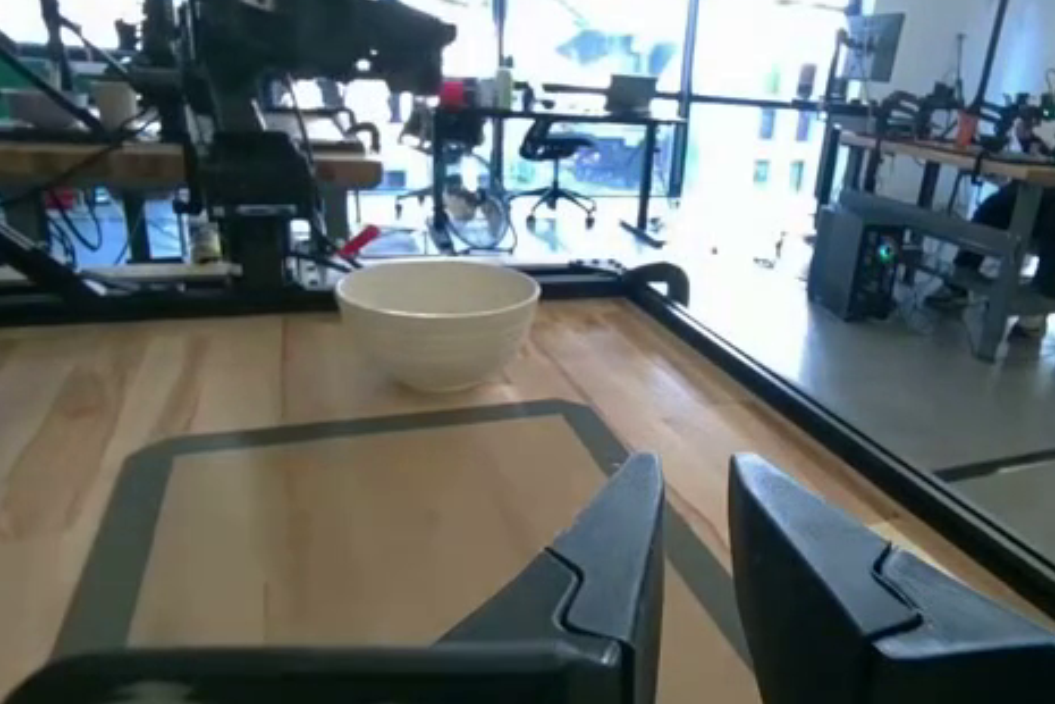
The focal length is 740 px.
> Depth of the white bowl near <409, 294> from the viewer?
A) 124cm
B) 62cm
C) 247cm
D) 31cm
B)
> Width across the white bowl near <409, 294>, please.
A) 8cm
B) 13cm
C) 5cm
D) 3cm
B)
